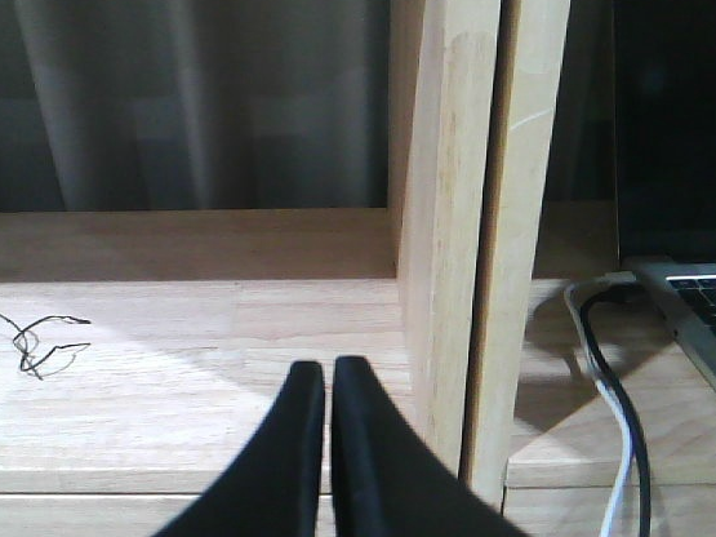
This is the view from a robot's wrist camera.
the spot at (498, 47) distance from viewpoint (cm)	22.6
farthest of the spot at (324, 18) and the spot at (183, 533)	spot at (324, 18)
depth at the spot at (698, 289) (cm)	42.3
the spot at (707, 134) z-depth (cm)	45.7
